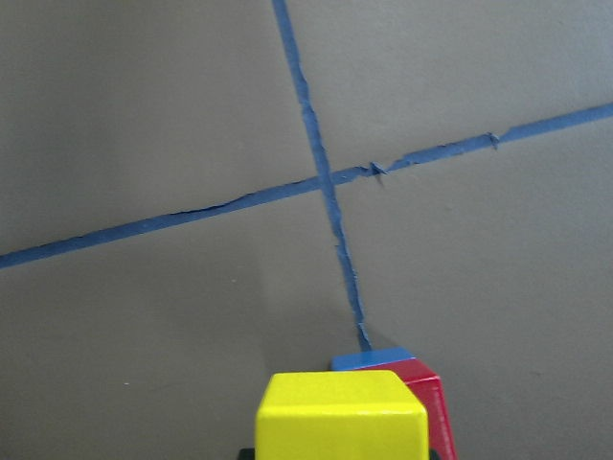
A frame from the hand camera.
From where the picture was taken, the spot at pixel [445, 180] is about 32.1 cm away.
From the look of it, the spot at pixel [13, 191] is 32.9 cm from the camera.
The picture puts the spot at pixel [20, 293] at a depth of 32.0 cm.
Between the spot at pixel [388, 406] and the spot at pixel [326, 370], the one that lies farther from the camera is the spot at pixel [326, 370].
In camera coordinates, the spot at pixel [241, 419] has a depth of 30.5 cm.
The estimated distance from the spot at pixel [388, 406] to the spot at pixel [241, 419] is 19.5 cm.
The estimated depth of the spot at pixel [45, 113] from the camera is 33.5 cm.
